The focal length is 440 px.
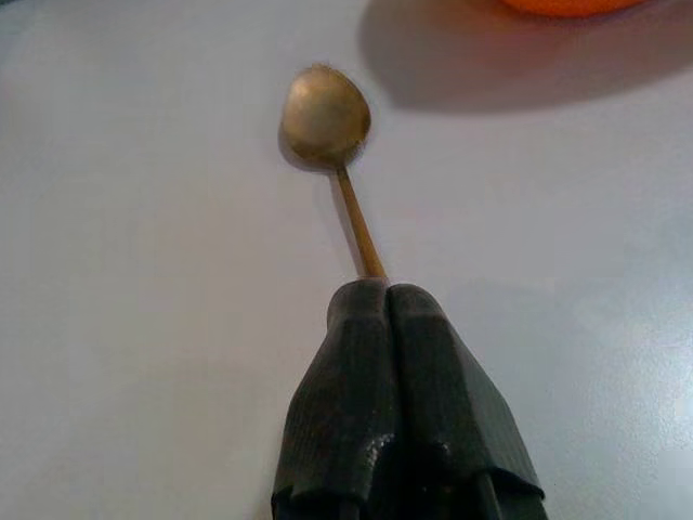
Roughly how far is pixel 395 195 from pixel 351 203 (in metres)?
0.017

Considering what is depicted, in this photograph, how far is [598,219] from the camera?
13.4 centimetres

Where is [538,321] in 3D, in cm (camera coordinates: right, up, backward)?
(5.1, -1.6, -12.0)

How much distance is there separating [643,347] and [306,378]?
89mm

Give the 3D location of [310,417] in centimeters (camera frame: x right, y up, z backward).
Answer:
(-0.6, -2.2, -6.2)

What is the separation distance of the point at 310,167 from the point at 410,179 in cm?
4.4

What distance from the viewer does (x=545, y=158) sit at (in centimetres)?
15.5

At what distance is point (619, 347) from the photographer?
0.110 metres

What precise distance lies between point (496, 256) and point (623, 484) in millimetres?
66

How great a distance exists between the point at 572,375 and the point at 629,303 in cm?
2.6

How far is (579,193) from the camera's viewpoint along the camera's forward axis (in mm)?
141

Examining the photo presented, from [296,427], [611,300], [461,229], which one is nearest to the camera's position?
[296,427]

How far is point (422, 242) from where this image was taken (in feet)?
0.479

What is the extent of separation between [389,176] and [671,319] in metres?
0.099

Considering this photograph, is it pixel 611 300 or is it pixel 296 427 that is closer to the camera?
pixel 296 427

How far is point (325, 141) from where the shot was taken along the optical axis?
7.14 inches

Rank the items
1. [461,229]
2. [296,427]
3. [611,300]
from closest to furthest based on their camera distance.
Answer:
[296,427], [611,300], [461,229]

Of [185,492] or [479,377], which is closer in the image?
[479,377]

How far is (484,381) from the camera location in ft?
0.224

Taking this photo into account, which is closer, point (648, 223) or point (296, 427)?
point (296, 427)

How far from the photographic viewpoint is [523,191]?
5.84 inches

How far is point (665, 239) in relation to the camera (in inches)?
4.89

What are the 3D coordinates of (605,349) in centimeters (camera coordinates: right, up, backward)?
(6.4, -2.2, -11.1)
